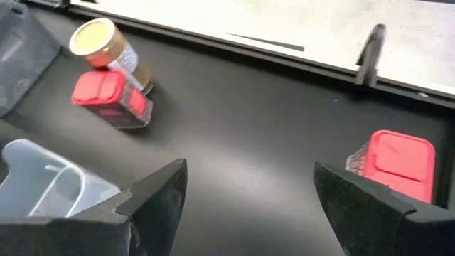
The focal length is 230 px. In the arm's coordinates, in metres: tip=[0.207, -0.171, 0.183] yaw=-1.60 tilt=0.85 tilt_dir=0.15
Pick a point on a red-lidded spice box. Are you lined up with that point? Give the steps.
Red-lidded spice box: at (104, 94)
Where the gripper would land if lowered vertically: (267, 215)
Error right in the image ≈ -0.188 m
Error up in the image ≈ 0.134 m
Image right, in the arm's axes = (cos(yaw), sin(yaw)) = (cos(-1.60), sin(-1.60)) = (-0.029, -1.000)
Image up, in the arm's axes = (-sin(yaw), cos(yaw)) = (1.000, -0.029)
Move = error right * image right + error up * image up = -0.188 * (-0.029, -1.000) + 0.134 * (1.000, -0.029) = (0.139, 0.184) m
Goal = tip + move = (0.207, -0.171) + (0.139, 0.184) = (0.346, 0.013) m
Length of the move = sqrt(0.139^2 + 0.184^2) = 0.231 m
Lined up (within 0.02 m)? 0.231 >= 0.02, so no
